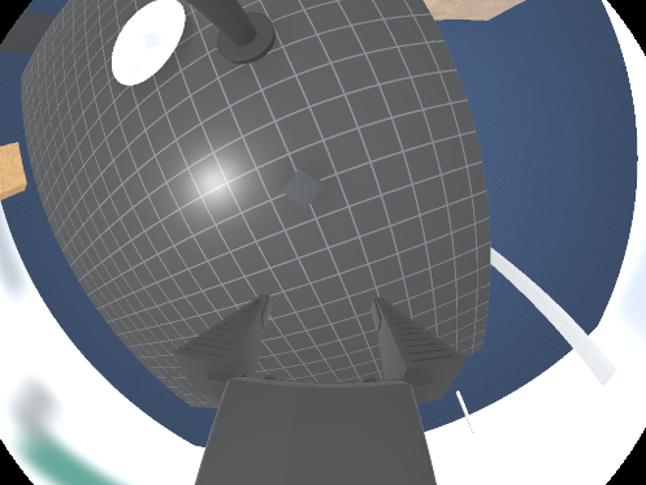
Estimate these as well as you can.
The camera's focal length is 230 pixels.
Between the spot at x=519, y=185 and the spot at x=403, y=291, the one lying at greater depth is the spot at x=519, y=185.
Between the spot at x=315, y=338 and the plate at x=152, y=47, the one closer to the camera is the plate at x=152, y=47.
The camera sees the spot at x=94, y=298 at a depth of 46.0 centimetres.
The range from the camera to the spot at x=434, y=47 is 25.1 centimetres.
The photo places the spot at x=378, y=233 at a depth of 38.1 centimetres.
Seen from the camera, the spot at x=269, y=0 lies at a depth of 21.9 centimetres.
